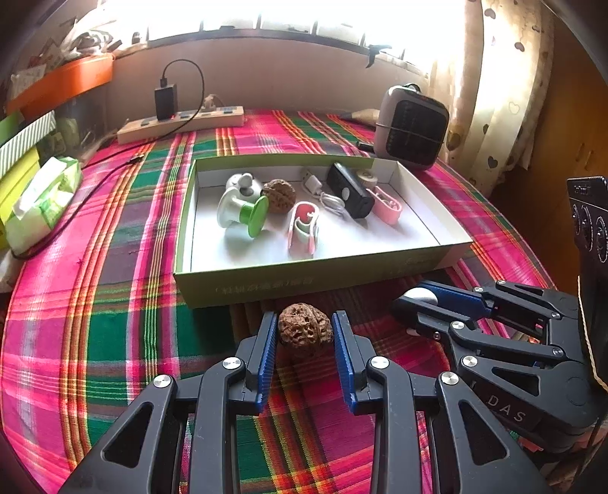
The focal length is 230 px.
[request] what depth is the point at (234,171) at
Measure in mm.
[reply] About 219 millimetres from the camera.
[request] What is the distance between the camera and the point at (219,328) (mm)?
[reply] Roughly 133 millimetres from the viewpoint.
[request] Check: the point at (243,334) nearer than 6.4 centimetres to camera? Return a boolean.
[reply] False
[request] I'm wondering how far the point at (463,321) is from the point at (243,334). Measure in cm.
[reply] It's about 12.6 centimetres.
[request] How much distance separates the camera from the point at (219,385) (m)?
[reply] The camera is 0.065 metres from the point at (219,385).
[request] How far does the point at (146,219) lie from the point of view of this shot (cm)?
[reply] Close to 18.4 centimetres.
